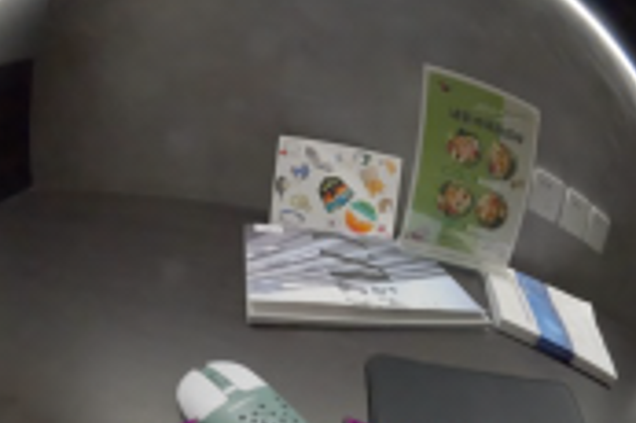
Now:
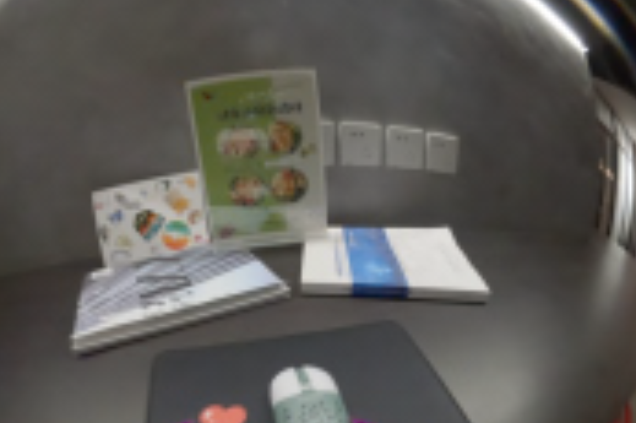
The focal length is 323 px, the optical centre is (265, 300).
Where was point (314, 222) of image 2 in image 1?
[497, 256]
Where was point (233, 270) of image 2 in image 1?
[429, 279]
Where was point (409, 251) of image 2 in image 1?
[569, 317]
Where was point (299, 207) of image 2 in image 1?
[492, 237]
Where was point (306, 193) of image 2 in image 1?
[503, 225]
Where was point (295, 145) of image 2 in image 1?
[509, 174]
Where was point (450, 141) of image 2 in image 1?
[604, 222]
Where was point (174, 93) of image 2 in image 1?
[397, 69]
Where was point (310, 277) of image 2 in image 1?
[507, 315]
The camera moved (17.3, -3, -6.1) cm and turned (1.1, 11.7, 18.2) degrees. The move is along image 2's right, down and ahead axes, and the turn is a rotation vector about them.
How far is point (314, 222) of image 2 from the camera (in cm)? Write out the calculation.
Same point in image 1: (497, 256)
Lens distortion: too large to triangulate
Depth by eye ≈ 57.0 cm
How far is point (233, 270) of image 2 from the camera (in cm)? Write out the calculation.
Same point in image 1: (429, 279)
Lens distortion: too large to triangulate
Depth by eye ≈ 50.8 cm
